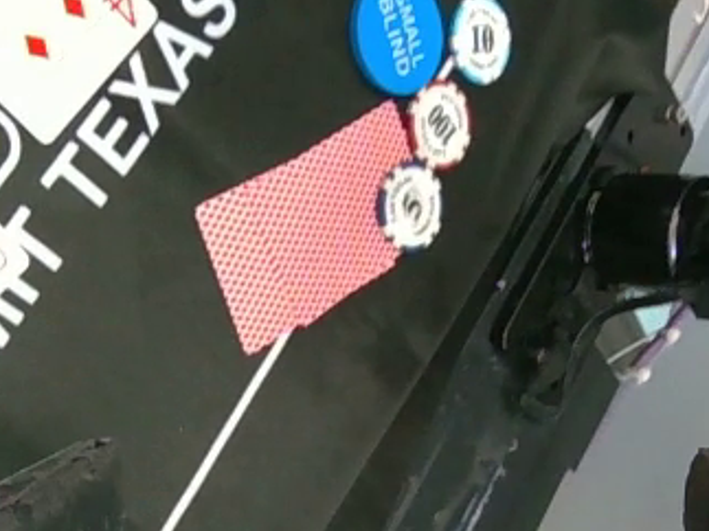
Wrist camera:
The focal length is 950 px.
1. How much is the distance from pixel (148, 86) to pixel (565, 99)?
1) 43.5 centimetres 2) 12.6 centimetres 3) 23.4 centimetres 4) 6.7 centimetres
3
2. Checking: how far is pixel (565, 99) from my camera right now?
1) 25.3 centimetres 2) 48.9 centimetres
2
3. distance from camera to pixel (148, 86)?
1) 55.7 centimetres 2) 90.9 centimetres 3) 34.1 centimetres 4) 148.5 centimetres
3
4. Which one is closer to the lens, pixel (20, 501) or pixel (271, 227), in this image?
1) pixel (271, 227) 2) pixel (20, 501)
2
5. So how far away from us is pixel (220, 1) in this picture?
1) 57.7 centimetres 2) 35.9 centimetres
2
6. How far are pixel (271, 227) and pixel (220, 1) from each other?
1) 4.1 centimetres 2) 8.5 centimetres
2
7. What depth would a depth sensor at the camera report for pixel (183, 400)?
1) 122.9 centimetres 2) 19.4 centimetres 3) 35.9 centimetres 4) 66.5 centimetres
3
